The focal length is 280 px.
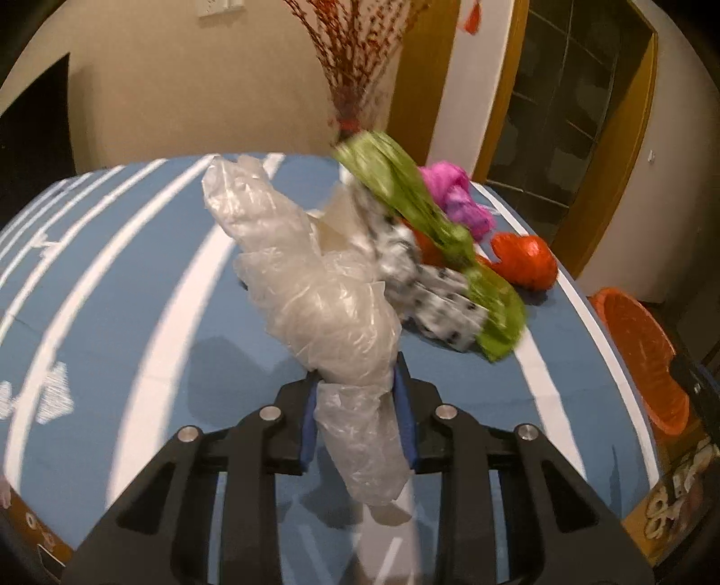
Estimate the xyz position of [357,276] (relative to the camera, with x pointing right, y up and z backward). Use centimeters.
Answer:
(0.0, 0.8, -11.5)

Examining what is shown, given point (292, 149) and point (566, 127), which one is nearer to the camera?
point (292, 149)

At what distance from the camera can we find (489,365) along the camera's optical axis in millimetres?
176

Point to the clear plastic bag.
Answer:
(323, 293)

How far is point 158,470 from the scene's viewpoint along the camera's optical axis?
45 millimetres

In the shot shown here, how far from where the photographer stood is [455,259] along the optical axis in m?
0.186

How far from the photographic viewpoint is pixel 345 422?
0.092m

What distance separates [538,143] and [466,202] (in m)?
1.402

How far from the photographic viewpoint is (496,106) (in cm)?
71.8

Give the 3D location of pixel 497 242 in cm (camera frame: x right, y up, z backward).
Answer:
(12.4, 4.6, -22.1)

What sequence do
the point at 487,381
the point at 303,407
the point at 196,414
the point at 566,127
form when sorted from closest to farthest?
the point at 303,407 → the point at 196,414 → the point at 487,381 → the point at 566,127

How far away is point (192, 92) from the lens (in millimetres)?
616

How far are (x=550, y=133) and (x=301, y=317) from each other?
163.2 centimetres

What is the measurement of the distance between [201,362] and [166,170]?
0.429 meters

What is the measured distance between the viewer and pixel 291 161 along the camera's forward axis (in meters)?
0.421

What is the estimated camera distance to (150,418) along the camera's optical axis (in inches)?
4.38

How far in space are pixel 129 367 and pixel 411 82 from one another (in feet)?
3.124

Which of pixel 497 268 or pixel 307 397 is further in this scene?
pixel 497 268

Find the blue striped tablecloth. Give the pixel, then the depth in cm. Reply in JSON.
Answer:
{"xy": [134, 315], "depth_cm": 15.7}

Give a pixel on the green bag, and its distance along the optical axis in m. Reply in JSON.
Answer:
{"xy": [405, 194], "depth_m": 0.173}
